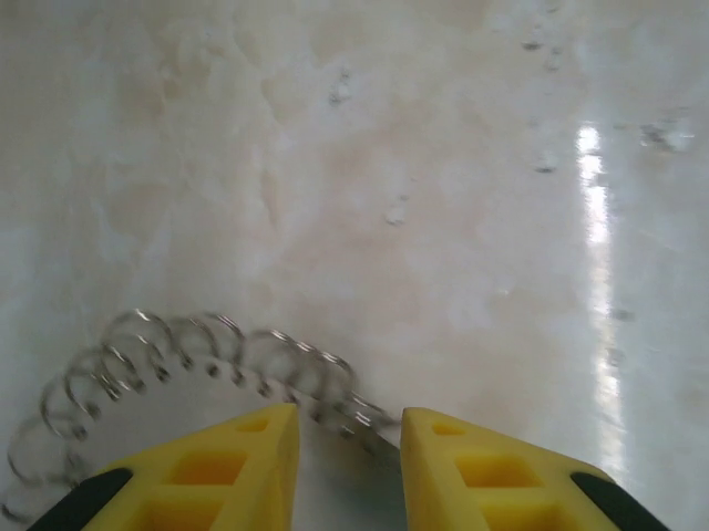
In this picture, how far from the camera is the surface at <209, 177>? 0.163 meters
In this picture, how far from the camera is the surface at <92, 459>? 0.153 meters
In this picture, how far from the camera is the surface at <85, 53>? 0.177 meters
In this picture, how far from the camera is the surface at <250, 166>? 0.162 meters
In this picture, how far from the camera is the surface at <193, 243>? 0.160 meters
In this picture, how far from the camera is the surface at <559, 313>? 0.143 meters
